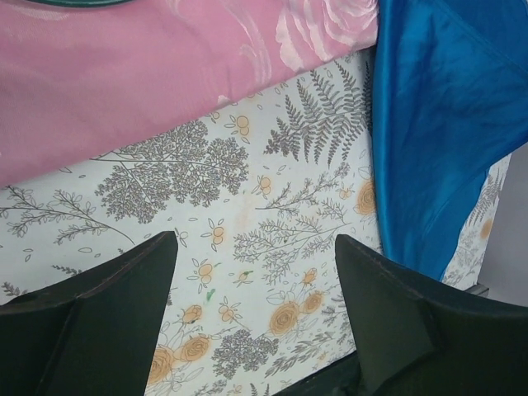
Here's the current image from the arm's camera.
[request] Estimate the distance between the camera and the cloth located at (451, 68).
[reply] The depth is 369 millimeters.
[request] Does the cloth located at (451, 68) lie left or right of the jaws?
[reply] Right, that's it.
